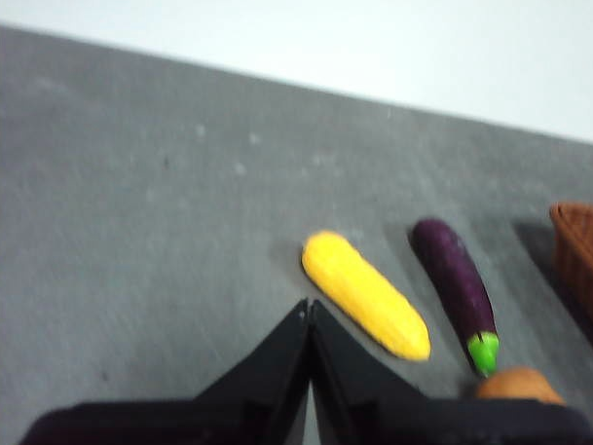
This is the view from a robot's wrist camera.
distance between the eggplant at x=457, y=287 and the potato at x=517, y=385: 111 mm
range to the eggplant at x=457, y=287: 393 mm
camera-to-corn cob at x=365, y=293 distance: 349 mm
nearest pick (point x=49, y=346, point x=283, y=227): Point x=49, y=346
the potato at x=517, y=385 z-depth: 295 mm
nearer item, point x=586, y=318 vs point x=427, y=117: Point x=586, y=318
est. distance point x=92, y=156 to the corn cob at x=365, y=293: 302 mm
measured distance point x=427, y=117 to point x=283, y=227: 423 mm
